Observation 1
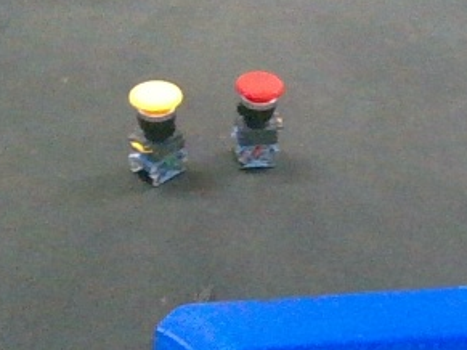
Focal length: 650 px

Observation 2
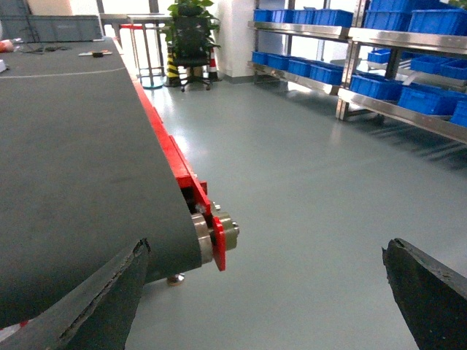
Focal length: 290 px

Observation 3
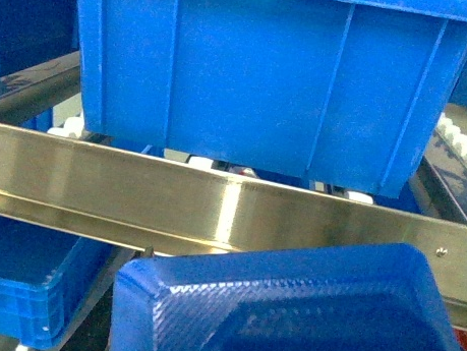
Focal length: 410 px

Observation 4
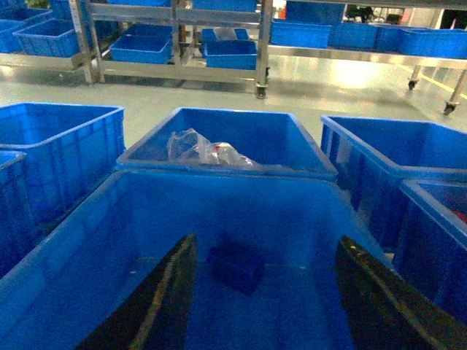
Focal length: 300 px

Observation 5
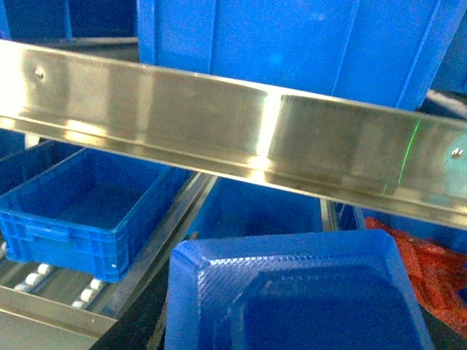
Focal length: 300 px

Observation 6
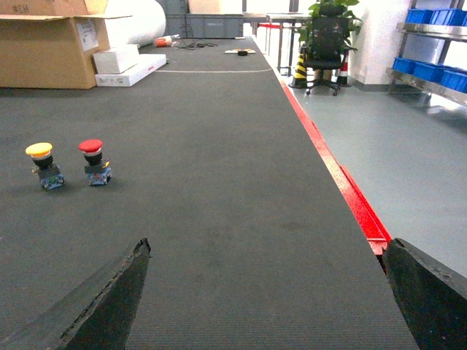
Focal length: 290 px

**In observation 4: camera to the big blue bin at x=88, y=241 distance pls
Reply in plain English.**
Roughly 32.7 centimetres.

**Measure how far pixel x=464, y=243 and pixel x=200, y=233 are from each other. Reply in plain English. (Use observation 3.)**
20.5 centimetres

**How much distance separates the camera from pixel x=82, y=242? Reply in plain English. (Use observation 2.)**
Roughly 42.1 centimetres from the viewpoint.

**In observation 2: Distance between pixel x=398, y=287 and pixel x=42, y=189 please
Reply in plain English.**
Best guess: 60.1 centimetres.

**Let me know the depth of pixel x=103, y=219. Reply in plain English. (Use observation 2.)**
Maybe 46.3 centimetres.

